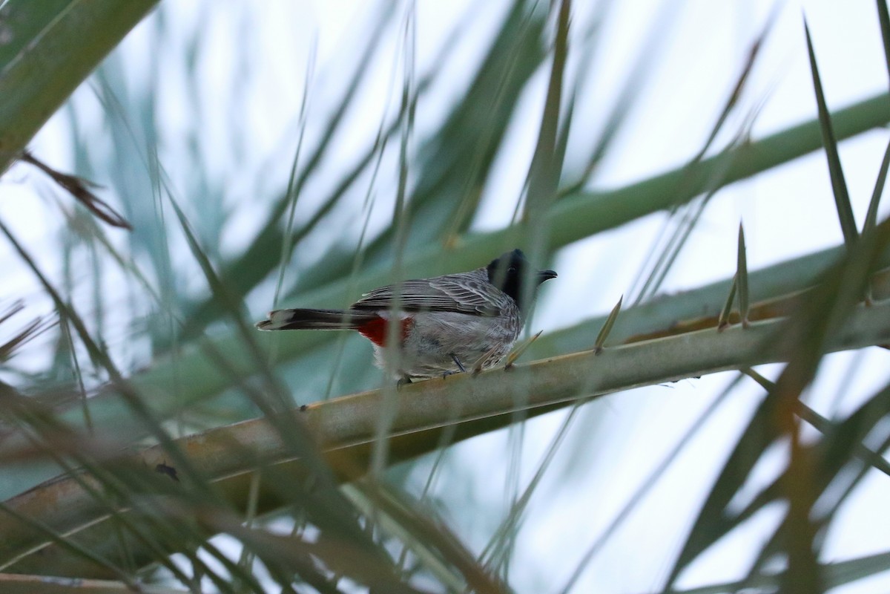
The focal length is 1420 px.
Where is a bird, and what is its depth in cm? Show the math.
Pixel: (435, 318)
Endpoints: (259, 329), (555, 275)
Size in the image = √((555 − 259)² + (329 − 275)²) = 301 px
Real size ≈ 19.3 cm
Depth = focal length × real size / size in the image = 1420 × 19.3 / 301 = 91.0 cm
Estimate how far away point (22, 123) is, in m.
0.562
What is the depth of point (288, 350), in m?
0.764
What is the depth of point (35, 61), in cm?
56.5
